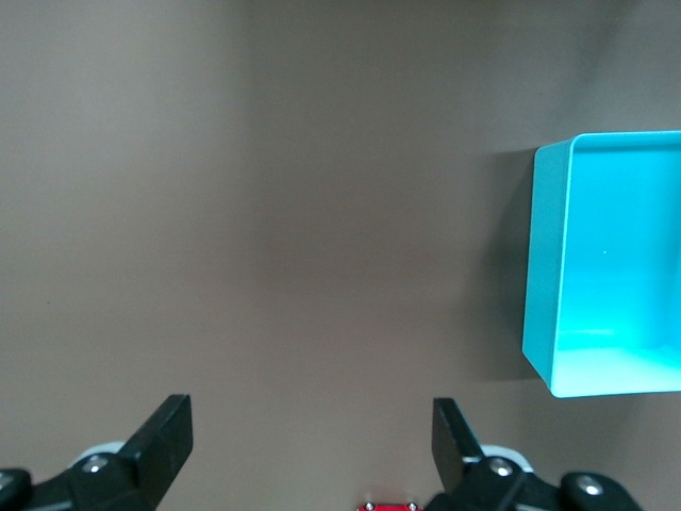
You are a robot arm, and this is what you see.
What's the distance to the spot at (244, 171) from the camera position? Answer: The camera is 54.4 cm from the spot at (244, 171).
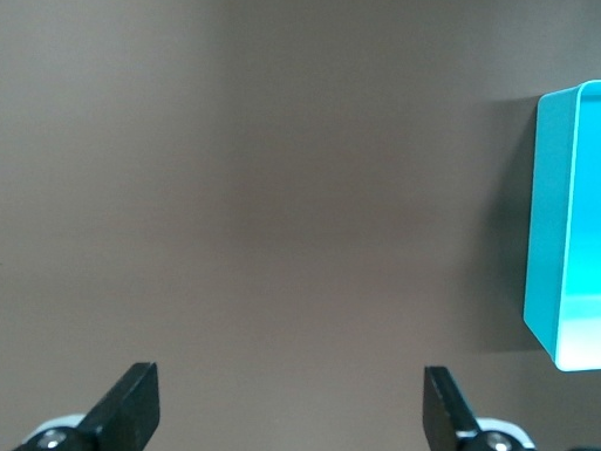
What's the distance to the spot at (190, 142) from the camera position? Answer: The camera is 55.2 cm from the spot at (190, 142).
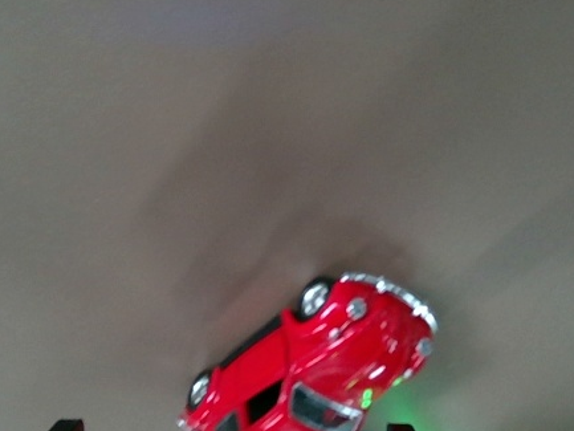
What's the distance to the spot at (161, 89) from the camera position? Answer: The camera is 13.3 cm from the spot at (161, 89).
